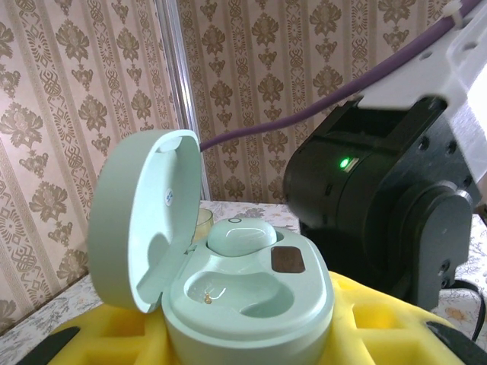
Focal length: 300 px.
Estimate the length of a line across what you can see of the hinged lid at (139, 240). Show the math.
Physical span ≈ 3.9 cm
Opposite edges: (130, 308), (156, 131)
Span in pixels = √((156 - 130)² + (308 - 131)²) = 179 px
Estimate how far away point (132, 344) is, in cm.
5.6
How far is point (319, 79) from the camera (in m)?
0.693
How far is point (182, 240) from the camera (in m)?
0.095
